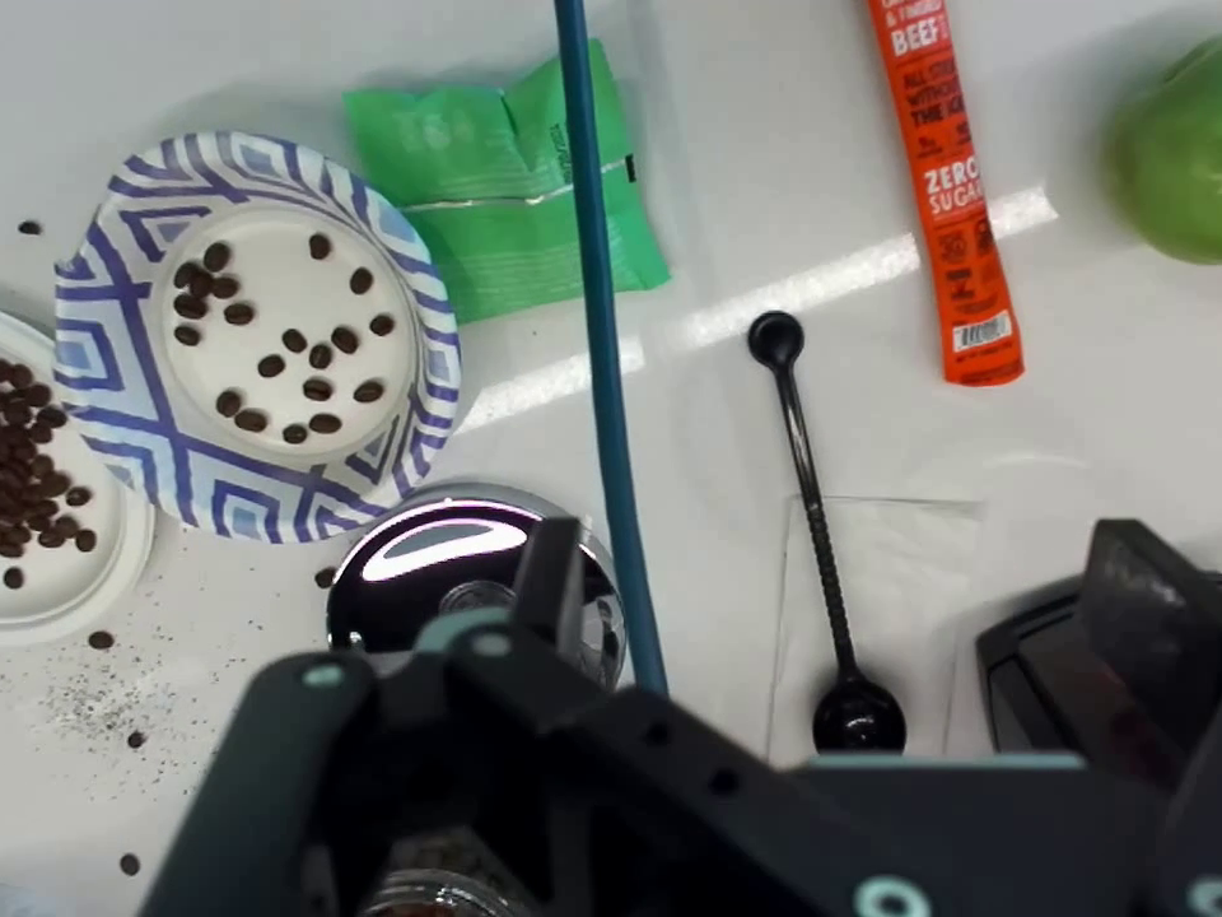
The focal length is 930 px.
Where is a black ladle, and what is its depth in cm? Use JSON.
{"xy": [825, 549], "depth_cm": 39.2}
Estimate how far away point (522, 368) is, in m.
0.374
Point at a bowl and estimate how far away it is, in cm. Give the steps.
Position in the image: (107, 357)
Edges: (86, 230), (436, 456)
Apparent size = √((436 − 86)² + (456 − 230)²) = 417 px
Actual size ≈ 14.1 cm
Depth = focal length × actual size ÷ apparent size = 930 × 14.1 ÷ 417 = 31.4 cm
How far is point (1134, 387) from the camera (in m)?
0.374
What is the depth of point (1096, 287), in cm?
36.0
